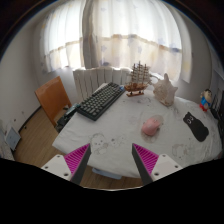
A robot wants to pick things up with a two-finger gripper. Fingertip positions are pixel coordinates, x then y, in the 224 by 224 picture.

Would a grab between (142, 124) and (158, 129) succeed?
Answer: Yes

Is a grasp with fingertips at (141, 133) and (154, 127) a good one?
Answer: No

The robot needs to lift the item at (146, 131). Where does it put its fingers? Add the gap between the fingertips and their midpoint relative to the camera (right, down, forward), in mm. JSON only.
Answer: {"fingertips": [[143, 123], [158, 133]], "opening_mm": 84, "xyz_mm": [172, 73, 360]}

